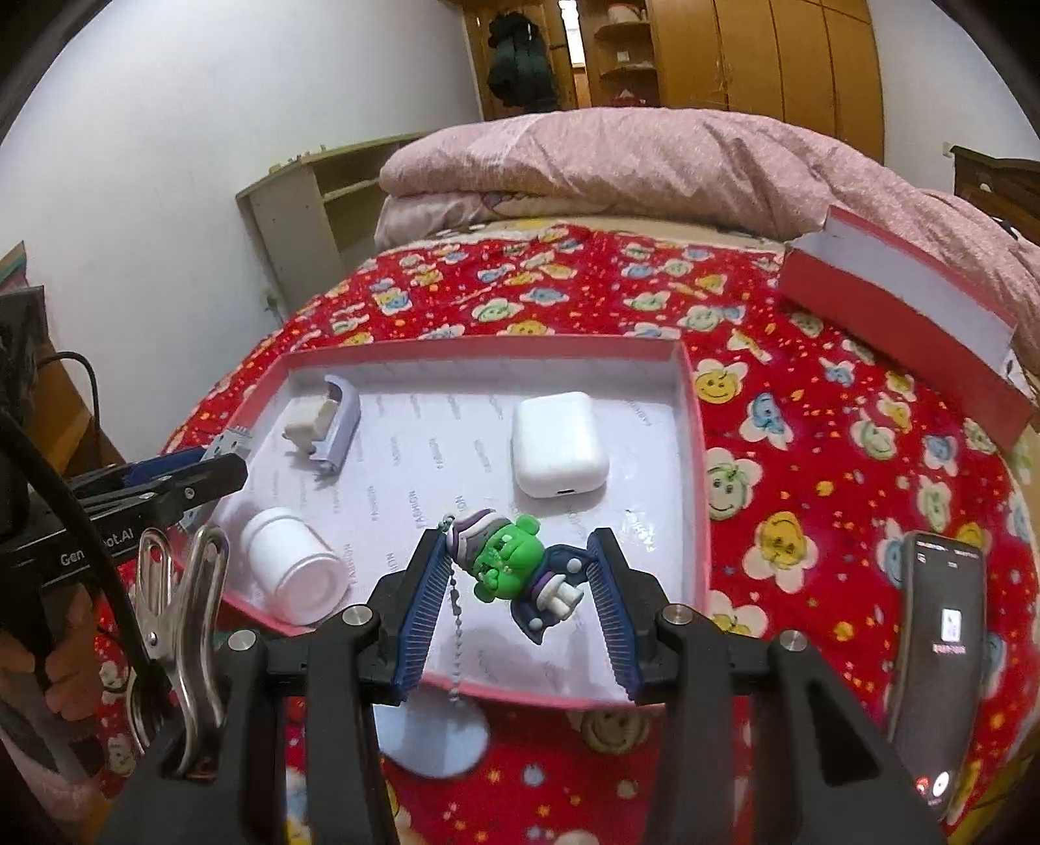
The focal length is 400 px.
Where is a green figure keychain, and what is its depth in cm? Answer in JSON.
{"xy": [514, 566], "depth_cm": 10.7}
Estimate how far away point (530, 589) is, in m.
0.108
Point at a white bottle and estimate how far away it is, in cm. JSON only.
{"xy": [296, 572], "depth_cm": 13.6}
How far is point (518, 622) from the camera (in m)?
0.112
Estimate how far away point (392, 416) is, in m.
0.241
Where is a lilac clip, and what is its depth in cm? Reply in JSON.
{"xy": [338, 423], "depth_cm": 22.1}
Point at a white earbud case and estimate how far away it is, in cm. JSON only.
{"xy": [559, 446], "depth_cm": 17.9}
